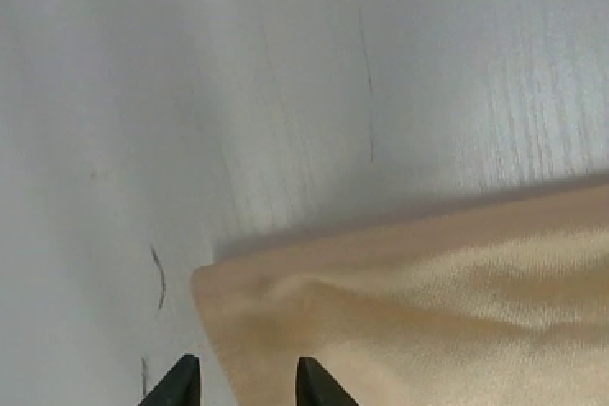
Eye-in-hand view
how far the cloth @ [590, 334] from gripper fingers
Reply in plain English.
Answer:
The Euclidean distance from the gripper fingertips to the cloth @ [590, 334] is 0.096 meters.
